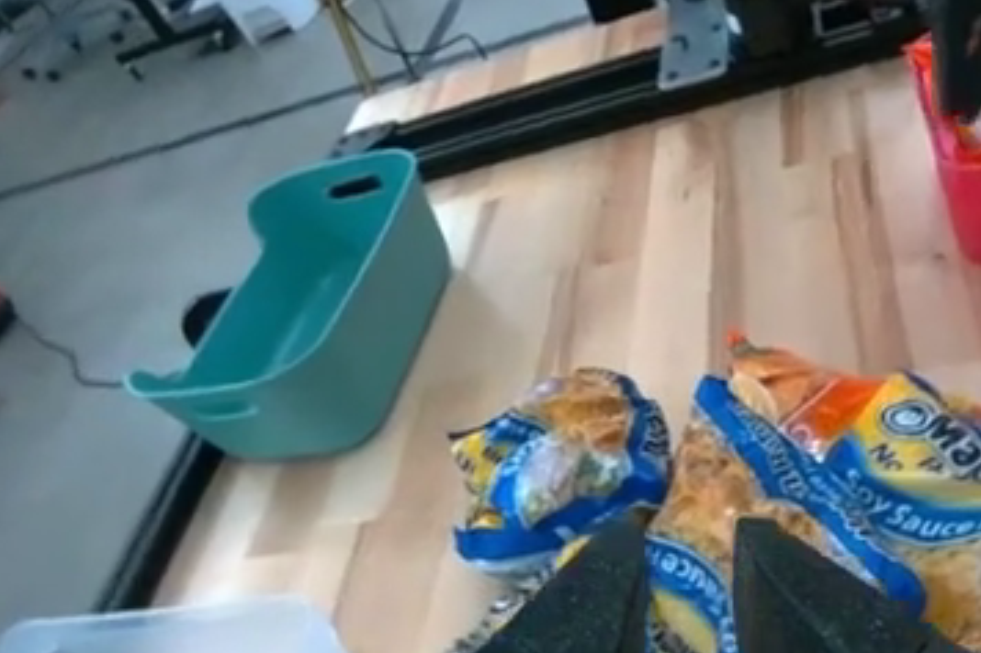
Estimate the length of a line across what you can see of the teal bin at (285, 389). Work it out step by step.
Real span ≈ 19.9 cm
Edges: (222, 448), (414, 172)
Apparent span = √((414 − 222)² + (448 − 172)²) = 336 px
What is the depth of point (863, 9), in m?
0.602
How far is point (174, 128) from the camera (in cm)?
363.8
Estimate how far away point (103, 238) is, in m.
3.143
